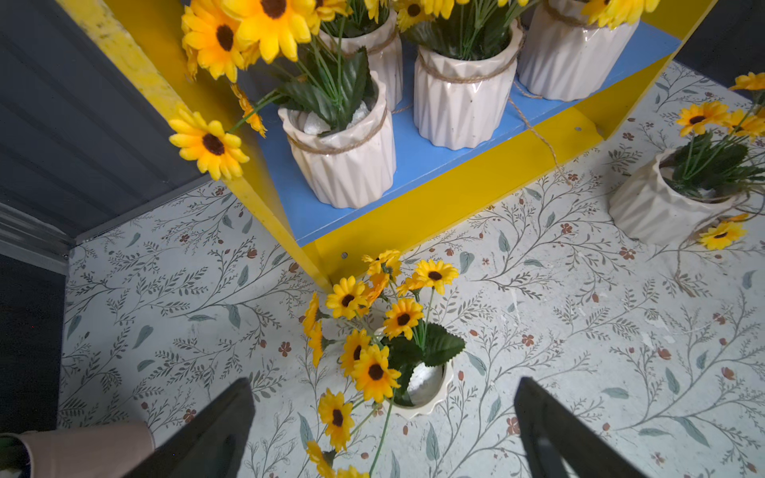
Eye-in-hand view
distance from fingertips to the sunflower pot located at <346, 161> in centimeters? Round it. Tell me briefly. -> Distance is 15 centimeters.
